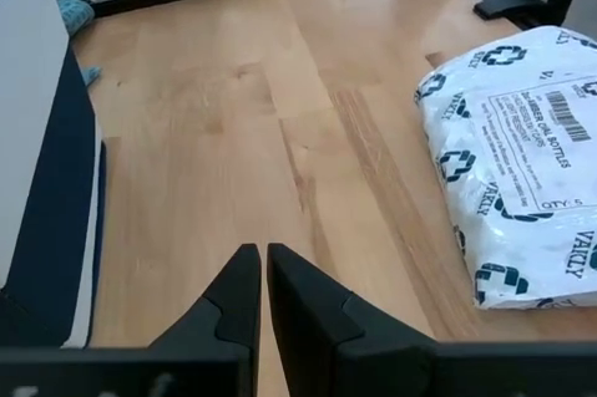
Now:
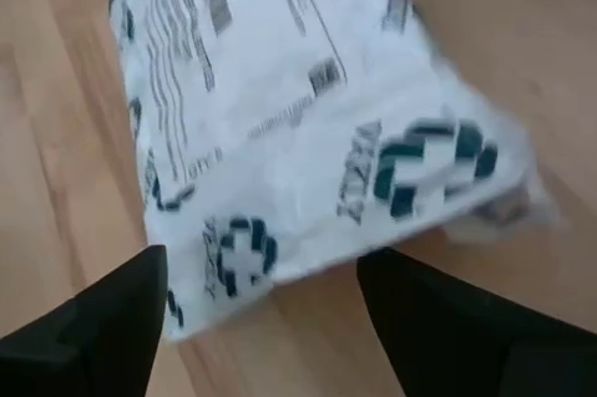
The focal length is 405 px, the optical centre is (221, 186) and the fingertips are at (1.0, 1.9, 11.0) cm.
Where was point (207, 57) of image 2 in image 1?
[561, 149]
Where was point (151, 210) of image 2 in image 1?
[492, 216]
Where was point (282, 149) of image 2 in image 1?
out of view
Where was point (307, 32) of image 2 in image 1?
out of view
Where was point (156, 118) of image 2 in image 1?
[497, 167]
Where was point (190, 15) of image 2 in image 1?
[539, 123]
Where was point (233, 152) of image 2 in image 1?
[596, 206]
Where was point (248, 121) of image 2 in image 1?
out of view
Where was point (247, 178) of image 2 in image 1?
out of view
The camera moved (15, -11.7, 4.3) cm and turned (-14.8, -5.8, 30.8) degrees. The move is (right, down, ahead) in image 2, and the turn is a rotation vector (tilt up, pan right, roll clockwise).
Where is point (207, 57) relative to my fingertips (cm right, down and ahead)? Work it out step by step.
In image 1: (561, 149)
Lens distortion: small
Corrected for the turn = (561, 149) rotated by (14.8, 5.8, -30.8) degrees = (572, -195)
Disparity in x = 572 - 207 = 365 px
Pixels from centre = 572 - 221 = 351 px
Depth = (focal length * move right - pixels from centre * move ahead) / disparity = (405 * 15 - 351 * 4.3) / 365 = (6075 - 1509.3) / 365 = 4565.7 / 365 = 12.5 cm
Right of the camera = (x - centre x) * depth / focal length = (207 - 221) * 12.5 / 405 = -0.4 cm
Down from the camera = (y - centre y) * depth / focal length = (57 - 186) * 12.5 / 405 = -4.0 cm
Offset = (right, down, depth) - fingertips = (-0.4, -4.0, 12.5) - (1.0, 1.9, 11.0) = (-1.4, -5.9, 1.5) cm
Is that point where the fingertips would close? no
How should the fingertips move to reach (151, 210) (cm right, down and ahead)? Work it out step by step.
In image 1: (492, 216)
Lens distortion: small
Corrected for the turn = (492, 216) rotated by (14.8, 5.8, -30.8) degrees = (518, -64)
Disparity in x = 518 - 151 = 367 px
Pixels from centre = 518 - 221 = 297 px
Depth = (focal length * move right - pixels from centre * move ahead) / disparity = (405 * 15 - 297 * 4.3) / 367 = (6075 - 1277.1) / 367 = 4797.9 / 367 = 13.1 cm
Right of the camera = (x - centre x) * depth / focal length = (151 - 221) * 13.1 / 405 = -2.3 cm
Down from the camera = (y - centre y) * depth / focal length = (210 - 186) * 13.1 / 405 = 0.8 cm
Offset = (right, down, depth) - fingertips = (-2.3, 0.8, 13.1) - (1.0, 1.9, 11.0) = (-3.3, -1.1, 2.1) cm
Is that point where the fingertips would close? no
